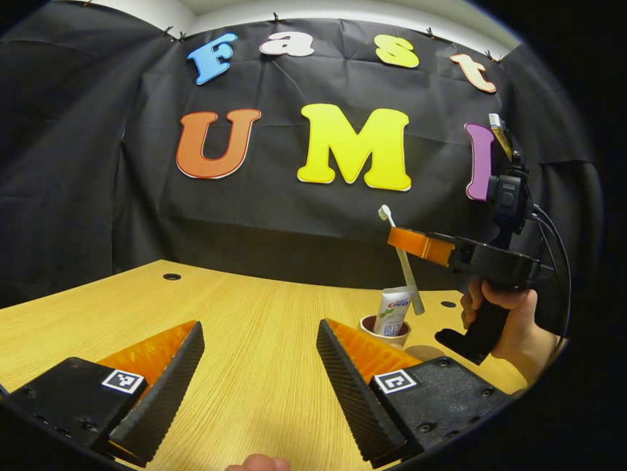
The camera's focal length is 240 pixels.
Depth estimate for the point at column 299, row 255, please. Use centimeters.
I'd say 70.6 cm.
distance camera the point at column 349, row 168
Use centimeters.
It's 67.3 cm away.
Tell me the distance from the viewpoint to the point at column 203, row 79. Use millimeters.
About 632 mm from the camera.
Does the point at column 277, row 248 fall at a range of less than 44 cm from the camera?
no
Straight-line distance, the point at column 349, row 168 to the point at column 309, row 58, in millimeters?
Roughly 515 mm.
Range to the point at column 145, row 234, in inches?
About 25.7 in.
